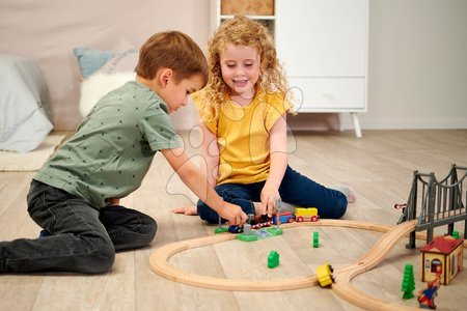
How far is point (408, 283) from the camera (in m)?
1.24
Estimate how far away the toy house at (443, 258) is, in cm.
132.6
